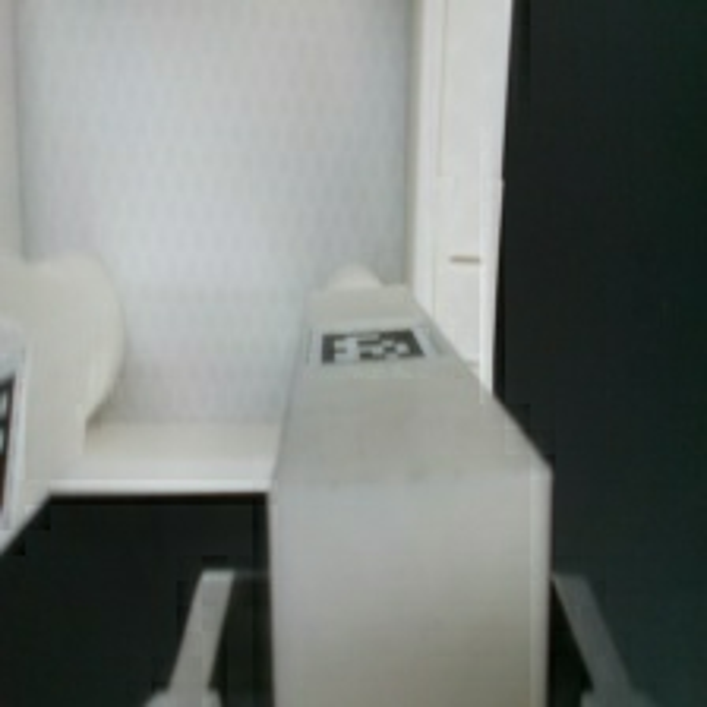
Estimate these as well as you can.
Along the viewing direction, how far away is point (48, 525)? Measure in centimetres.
19.6 centimetres
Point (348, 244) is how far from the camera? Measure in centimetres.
18.9 centimetres
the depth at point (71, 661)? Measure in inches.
8.0 inches
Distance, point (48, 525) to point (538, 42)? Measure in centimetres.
21.5 centimetres
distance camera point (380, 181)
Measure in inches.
7.4 inches
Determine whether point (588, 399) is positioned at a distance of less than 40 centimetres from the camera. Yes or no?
yes
